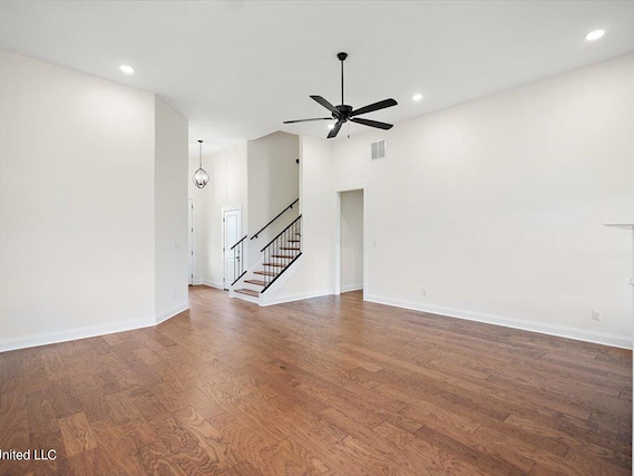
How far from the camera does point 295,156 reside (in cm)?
855

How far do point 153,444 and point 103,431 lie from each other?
1.44ft

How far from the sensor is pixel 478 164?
5.19m

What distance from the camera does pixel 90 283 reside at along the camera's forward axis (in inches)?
172

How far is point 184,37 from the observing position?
350cm

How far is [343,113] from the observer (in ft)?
12.9

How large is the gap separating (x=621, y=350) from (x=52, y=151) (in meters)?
7.44

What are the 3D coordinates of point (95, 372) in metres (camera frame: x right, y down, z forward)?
(-2.25, 1.37, 3.24)

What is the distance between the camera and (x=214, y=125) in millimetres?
6520

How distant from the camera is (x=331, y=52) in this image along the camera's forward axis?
3812 mm

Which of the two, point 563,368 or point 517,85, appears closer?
point 563,368

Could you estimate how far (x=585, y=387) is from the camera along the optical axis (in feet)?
9.66

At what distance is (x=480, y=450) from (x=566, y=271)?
3363 mm

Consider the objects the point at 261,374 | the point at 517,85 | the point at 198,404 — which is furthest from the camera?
the point at 517,85

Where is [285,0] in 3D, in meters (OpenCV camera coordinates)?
(-0.29, -2.18, 2.94)

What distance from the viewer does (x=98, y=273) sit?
4.43 m

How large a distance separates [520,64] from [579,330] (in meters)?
3.54

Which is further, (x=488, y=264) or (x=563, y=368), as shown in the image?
(x=488, y=264)

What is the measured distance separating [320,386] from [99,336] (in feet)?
11.0

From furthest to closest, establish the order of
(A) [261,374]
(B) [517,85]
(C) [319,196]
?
1. (C) [319,196]
2. (B) [517,85]
3. (A) [261,374]

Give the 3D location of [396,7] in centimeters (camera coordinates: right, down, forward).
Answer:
(75, -219, 305)

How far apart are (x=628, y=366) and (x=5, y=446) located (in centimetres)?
547

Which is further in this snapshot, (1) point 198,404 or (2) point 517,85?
(2) point 517,85
